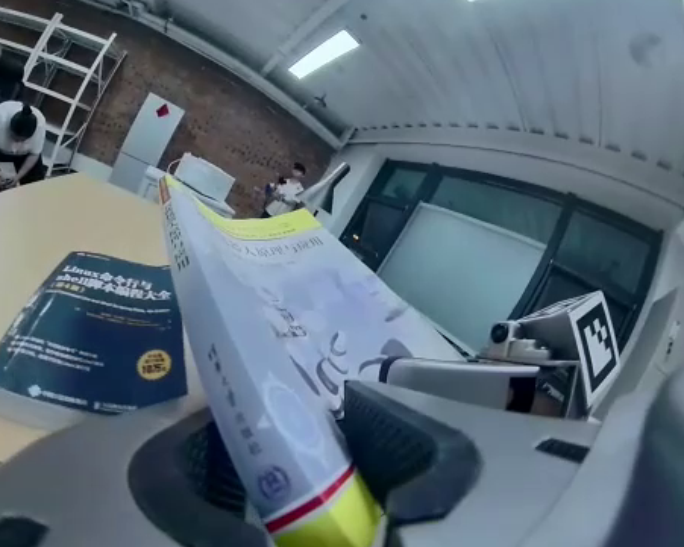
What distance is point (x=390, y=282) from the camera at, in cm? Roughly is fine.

285 centimetres

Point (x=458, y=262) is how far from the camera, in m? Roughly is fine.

2.36 metres

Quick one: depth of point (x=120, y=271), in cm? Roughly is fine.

22 centimetres

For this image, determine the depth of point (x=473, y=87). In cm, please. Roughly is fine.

163 centimetres

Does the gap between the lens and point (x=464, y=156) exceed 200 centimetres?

Yep

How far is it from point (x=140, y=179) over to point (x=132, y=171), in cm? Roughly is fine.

14 centimetres

